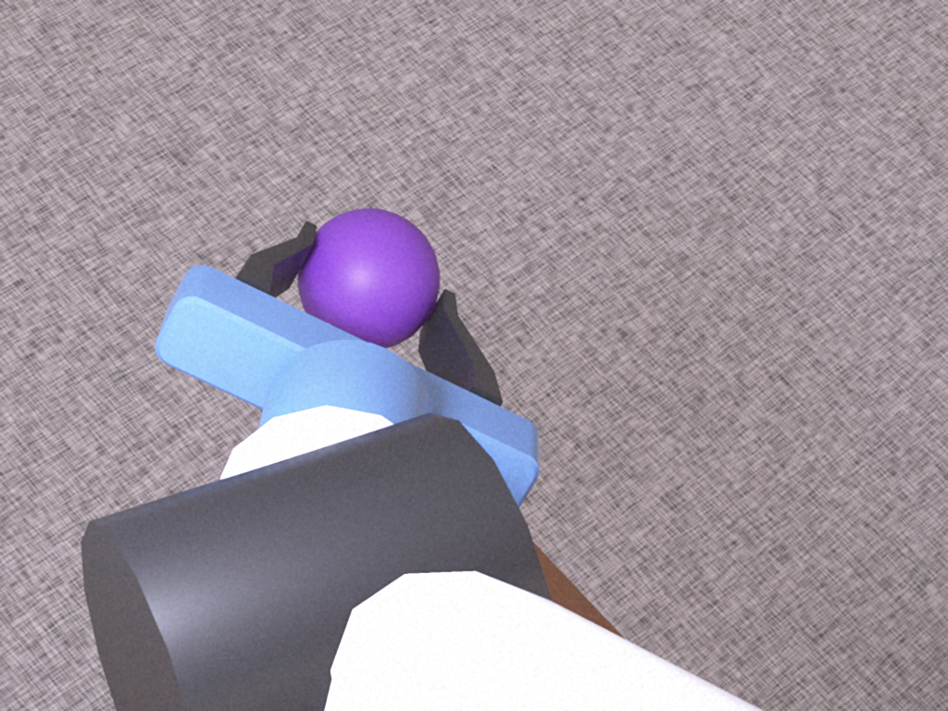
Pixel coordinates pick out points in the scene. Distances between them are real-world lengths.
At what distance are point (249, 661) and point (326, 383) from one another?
16.1 cm

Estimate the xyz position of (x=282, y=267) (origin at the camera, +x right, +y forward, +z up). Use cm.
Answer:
(-7.2, 89.5, 3.3)

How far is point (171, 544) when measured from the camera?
0.665 metres

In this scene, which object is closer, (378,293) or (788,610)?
(378,293)

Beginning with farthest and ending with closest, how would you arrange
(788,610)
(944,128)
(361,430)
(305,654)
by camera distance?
(944,128) → (788,610) → (361,430) → (305,654)

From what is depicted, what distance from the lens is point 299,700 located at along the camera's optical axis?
0.655 meters

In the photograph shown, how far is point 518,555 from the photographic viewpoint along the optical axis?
0.681 m

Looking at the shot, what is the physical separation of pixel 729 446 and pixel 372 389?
138.8 centimetres

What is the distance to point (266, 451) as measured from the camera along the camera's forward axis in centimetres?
73.8

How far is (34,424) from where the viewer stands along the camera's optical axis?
6.722ft

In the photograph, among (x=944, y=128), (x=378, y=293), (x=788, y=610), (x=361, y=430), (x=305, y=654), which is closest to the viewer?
(x=305, y=654)

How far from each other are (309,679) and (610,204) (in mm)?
1655

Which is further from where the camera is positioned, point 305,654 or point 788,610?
point 788,610

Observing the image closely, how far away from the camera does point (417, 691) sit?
0.645 meters

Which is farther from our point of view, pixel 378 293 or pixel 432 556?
pixel 378 293

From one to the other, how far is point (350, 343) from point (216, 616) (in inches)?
7.42

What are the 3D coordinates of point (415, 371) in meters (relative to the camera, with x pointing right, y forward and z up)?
(-0.020, 0.828, -0.006)

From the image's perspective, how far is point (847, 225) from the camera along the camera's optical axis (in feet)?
7.608

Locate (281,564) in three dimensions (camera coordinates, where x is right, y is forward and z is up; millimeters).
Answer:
(-54, 664, -58)

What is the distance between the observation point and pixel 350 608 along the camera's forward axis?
663 mm

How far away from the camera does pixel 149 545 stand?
66.5 cm

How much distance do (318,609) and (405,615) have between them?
2.4 cm
